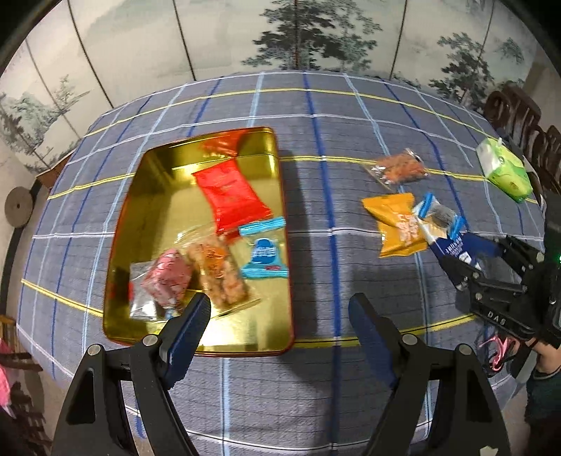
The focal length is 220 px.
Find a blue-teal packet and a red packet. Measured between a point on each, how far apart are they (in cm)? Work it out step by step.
Blue-teal packet: at (265, 265), depth ≈ 19.3 cm
Red packet: at (236, 205), depth ≈ 21.9 cm
Offset across the image ≈ 6.7 cm
Depth offset = 21.9 - 19.3 = 2.6 cm
Total distance = sqrt(offset across the image^2 + depth offset^2) = sqrt(6.7^2 + 2.6^2) = 7.2 cm
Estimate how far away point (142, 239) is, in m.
0.221
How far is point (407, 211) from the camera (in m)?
0.198
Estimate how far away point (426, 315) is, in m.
0.177
